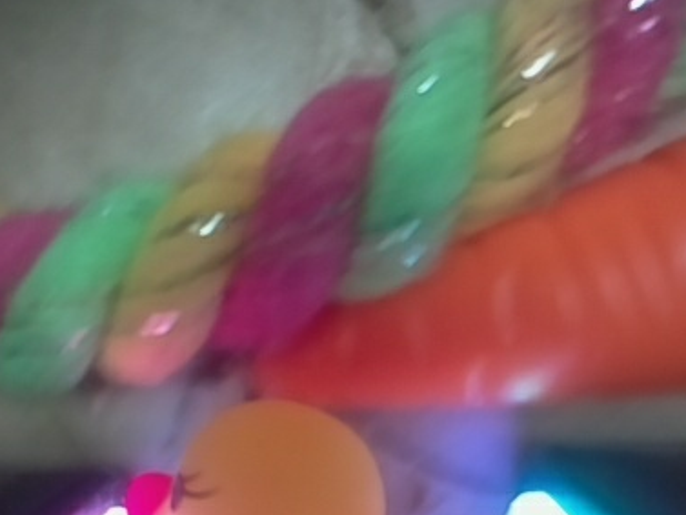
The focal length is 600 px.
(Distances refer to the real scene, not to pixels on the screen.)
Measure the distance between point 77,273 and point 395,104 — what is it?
3.0cm

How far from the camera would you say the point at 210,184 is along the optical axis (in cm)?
4.8

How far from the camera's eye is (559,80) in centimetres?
4.8

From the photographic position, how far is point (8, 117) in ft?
0.209

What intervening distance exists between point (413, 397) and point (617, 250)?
0.067ft

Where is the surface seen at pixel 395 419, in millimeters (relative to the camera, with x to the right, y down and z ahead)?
(5, 16, 60)

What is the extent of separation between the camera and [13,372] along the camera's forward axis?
2.03 inches

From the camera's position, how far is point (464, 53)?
0.156ft

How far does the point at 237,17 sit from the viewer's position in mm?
63

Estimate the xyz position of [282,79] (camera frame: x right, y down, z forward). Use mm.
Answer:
(-6, -18, 62)

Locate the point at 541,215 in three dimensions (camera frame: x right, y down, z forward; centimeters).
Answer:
(1.6, -0.3, 4.9)

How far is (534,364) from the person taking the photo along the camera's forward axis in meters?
0.050

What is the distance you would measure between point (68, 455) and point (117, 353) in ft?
0.067

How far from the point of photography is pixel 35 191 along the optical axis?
6.3cm

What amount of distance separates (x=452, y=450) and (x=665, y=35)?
0.041 metres

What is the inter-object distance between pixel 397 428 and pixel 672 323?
0.088 feet

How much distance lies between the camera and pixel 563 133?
1.90 inches

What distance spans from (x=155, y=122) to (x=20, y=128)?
0.016 meters
